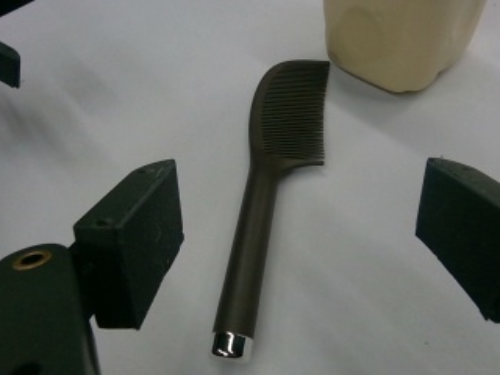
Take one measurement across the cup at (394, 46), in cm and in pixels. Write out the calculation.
True size ≈ 9.4 cm
Edges: (327, 46), (466, 46)
Size in pixels = 466 - 327 = 139 px
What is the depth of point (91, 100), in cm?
28.4
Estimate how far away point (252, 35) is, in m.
0.303
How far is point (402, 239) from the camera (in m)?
0.178
